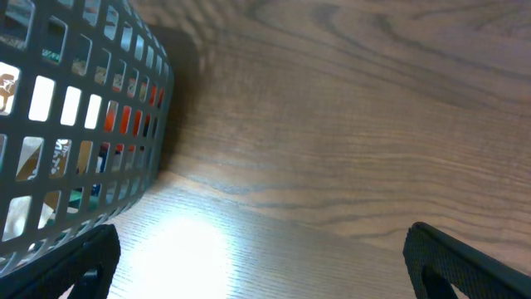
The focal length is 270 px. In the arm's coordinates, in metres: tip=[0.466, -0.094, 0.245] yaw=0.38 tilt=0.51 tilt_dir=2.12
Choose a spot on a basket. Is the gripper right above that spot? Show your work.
Basket: at (87, 75)
Where the gripper would land: (282, 190)
Gap right in the image ≈ -0.133 m
Gap up in the image ≈ 0.093 m
Image right, in the arm's axes = (cos(yaw), sin(yaw)) = (cos(0.38), sin(0.38)) = (0.929, 0.371)
Image up, in the arm's axes = (-sin(yaw), cos(yaw)) = (-0.371, 0.929)
Move = gap right × image right + gap up × image up = -0.133 × (0.929, 0.371) + 0.093 × (-0.371, 0.929) = (-0.158, 0.037) m
Target = tip + move = (0.466, -0.094) + (-0.158, 0.037) = (0.308, -0.057) m
Length of the move = √((-0.158)² + 0.037²) = 0.162 m
Lined up (within 0.02 m)? 0.162 ≥ 0.02, so no
